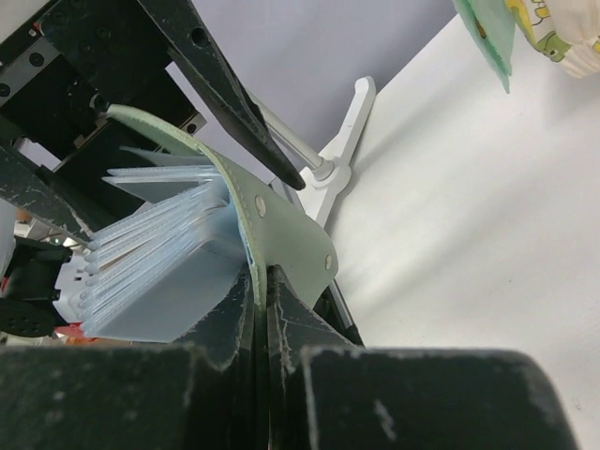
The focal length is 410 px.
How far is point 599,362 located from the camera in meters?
0.33

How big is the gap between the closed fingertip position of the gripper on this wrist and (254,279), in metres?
0.03

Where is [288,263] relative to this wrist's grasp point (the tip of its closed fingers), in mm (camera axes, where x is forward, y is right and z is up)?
(1, 10, 3)

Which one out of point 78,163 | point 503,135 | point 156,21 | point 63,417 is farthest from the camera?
point 503,135

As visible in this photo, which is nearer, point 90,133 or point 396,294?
point 90,133

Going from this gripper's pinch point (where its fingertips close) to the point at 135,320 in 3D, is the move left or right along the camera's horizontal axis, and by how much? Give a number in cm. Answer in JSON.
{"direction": "left", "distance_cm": 4.2}

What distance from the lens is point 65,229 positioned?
172mm

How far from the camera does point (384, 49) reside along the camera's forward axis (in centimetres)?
66.2

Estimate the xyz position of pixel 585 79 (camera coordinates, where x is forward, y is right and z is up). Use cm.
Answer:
(43.6, 28.9, 14.8)

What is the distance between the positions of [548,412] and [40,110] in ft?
0.71

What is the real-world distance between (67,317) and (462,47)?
0.61 metres

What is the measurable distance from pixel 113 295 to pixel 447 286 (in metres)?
0.38

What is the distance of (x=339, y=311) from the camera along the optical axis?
1.696 ft

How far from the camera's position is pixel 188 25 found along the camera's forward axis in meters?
0.17

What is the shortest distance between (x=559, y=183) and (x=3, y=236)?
52.3cm

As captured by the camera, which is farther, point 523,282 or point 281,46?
point 281,46

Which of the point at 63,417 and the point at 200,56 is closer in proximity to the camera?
the point at 63,417

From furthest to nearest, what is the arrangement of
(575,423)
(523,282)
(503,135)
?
(503,135)
(523,282)
(575,423)

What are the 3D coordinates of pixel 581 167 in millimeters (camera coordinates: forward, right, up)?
(400, 263, 54)

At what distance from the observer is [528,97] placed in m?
0.47

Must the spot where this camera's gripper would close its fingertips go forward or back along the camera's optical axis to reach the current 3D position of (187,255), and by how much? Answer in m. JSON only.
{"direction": "back", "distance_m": 0.024}

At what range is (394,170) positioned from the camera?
1.857 feet

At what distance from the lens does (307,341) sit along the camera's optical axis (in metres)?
0.08

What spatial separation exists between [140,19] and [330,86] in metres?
0.54

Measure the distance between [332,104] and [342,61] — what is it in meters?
0.07

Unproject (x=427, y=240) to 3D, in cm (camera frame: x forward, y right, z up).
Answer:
(48.1, 14.5, -1.8)

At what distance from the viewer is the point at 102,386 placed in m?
0.03
